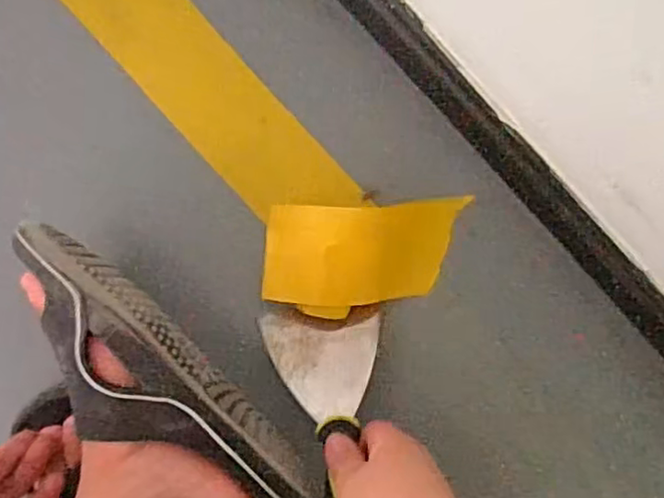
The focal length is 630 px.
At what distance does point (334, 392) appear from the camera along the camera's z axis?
47.4 centimetres

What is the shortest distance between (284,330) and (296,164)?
13.1 centimetres

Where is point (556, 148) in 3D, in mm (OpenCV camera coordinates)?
(153, -69, 430)

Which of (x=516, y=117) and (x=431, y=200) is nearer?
(x=516, y=117)

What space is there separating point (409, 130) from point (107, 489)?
0.338m

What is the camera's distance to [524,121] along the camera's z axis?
0.429 metres

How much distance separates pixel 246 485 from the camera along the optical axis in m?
0.414

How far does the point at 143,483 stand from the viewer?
402 mm

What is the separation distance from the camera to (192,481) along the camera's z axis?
40.6 centimetres

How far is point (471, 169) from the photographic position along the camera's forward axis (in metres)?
0.497

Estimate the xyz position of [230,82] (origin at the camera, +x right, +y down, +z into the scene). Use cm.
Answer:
(-7.9, -13.0, 49.1)

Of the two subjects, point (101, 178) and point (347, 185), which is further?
point (101, 178)

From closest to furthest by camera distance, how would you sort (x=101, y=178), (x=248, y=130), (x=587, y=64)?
(x=587, y=64), (x=248, y=130), (x=101, y=178)

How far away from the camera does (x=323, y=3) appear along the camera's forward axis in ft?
1.636

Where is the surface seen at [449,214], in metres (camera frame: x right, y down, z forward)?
(0.093, -0.027, 0.503)

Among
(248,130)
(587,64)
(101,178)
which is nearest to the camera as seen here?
(587,64)

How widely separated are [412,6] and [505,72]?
76 millimetres

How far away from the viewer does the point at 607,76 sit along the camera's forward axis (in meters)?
0.400

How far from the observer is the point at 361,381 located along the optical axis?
0.474m

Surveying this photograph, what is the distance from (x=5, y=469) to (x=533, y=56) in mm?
461

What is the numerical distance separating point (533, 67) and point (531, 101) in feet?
0.072

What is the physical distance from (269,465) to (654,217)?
302 millimetres
